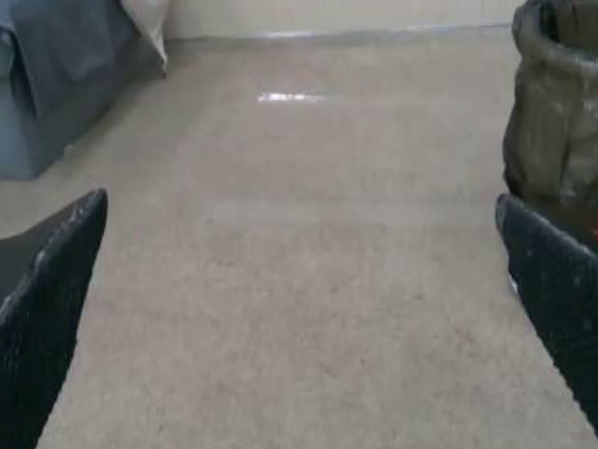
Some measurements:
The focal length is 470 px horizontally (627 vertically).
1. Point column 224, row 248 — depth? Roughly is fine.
~69cm.
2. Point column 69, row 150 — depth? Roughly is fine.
~95cm.
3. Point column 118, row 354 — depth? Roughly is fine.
~53cm.
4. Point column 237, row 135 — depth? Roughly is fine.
~99cm.
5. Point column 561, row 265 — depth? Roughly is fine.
~10cm.
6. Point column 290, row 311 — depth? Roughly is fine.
~59cm.
